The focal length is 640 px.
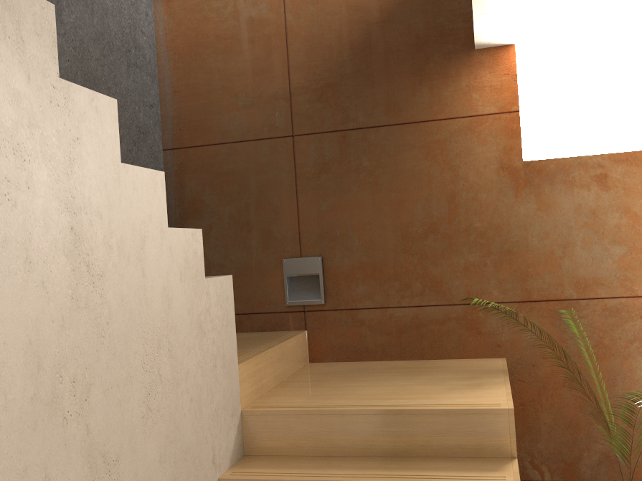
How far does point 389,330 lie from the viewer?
339 centimetres

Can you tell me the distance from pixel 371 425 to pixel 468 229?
1297mm

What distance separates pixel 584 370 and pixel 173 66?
2786 millimetres

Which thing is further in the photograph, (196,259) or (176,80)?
(176,80)

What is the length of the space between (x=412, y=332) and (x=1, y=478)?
7.68 ft

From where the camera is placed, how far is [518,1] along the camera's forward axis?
8.71 ft

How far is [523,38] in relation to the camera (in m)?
3.14

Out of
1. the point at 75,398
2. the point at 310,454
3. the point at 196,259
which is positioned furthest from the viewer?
the point at 310,454

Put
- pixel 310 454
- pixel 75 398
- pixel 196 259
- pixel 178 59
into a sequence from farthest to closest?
pixel 178 59, pixel 310 454, pixel 196 259, pixel 75 398

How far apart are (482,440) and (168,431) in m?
1.12

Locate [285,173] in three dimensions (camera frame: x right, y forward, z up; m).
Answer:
(-0.19, 3.54, 0.37)

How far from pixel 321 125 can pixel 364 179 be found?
0.39 meters

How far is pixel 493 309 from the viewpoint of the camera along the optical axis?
2926 millimetres

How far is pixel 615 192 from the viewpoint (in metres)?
3.10

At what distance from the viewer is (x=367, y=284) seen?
342cm

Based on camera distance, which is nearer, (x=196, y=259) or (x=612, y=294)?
(x=196, y=259)

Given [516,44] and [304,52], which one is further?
[304,52]

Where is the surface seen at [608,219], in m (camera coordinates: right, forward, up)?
(1.42, 3.11, 0.10)

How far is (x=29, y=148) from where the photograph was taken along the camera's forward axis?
1.47 meters

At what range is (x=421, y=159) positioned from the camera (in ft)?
11.0

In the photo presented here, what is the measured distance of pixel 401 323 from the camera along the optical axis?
3.37 meters

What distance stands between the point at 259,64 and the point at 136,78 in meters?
0.67

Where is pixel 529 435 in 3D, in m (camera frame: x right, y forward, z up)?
(1.06, 3.21, -1.00)
